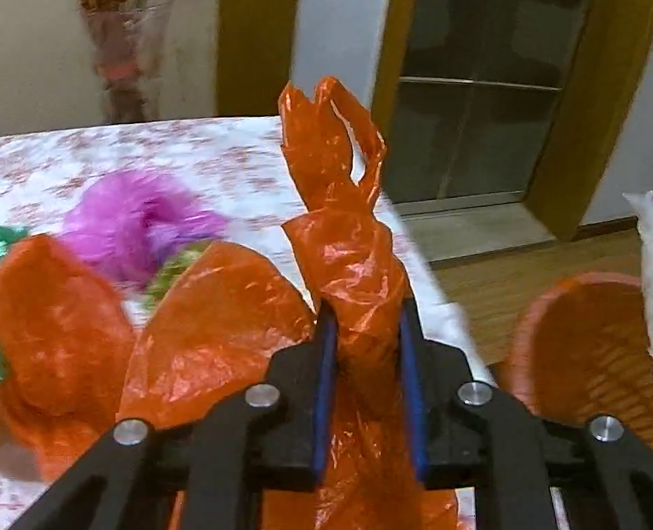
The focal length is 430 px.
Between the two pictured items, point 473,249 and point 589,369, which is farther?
point 473,249

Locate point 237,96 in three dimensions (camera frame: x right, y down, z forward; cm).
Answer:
(-19.8, -35.6, 86.6)

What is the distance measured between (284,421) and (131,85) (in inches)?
22.62

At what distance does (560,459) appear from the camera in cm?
6.4

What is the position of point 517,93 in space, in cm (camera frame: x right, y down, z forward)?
(71.2, -63.1, 141.7)

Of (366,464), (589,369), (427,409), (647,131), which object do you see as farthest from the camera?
(647,131)

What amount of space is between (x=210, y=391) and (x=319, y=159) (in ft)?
0.242

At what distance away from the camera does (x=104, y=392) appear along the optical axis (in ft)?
0.618

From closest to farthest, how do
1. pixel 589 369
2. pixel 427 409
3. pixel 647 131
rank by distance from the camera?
1. pixel 427 409
2. pixel 589 369
3. pixel 647 131

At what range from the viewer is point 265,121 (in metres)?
0.516

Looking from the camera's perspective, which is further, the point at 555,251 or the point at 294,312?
the point at 555,251

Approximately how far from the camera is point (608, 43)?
116.2cm

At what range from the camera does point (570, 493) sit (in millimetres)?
64

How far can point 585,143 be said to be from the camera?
1393mm

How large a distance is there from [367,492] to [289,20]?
0.869 meters

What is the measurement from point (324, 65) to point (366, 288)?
0.882m

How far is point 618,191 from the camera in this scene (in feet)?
5.117

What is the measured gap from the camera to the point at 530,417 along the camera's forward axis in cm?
7.1

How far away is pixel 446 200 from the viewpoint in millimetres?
1694

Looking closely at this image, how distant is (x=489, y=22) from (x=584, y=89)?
0.496 m

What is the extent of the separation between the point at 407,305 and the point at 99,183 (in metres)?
0.325

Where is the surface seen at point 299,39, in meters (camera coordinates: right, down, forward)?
(-0.066, -0.470, 0.821)
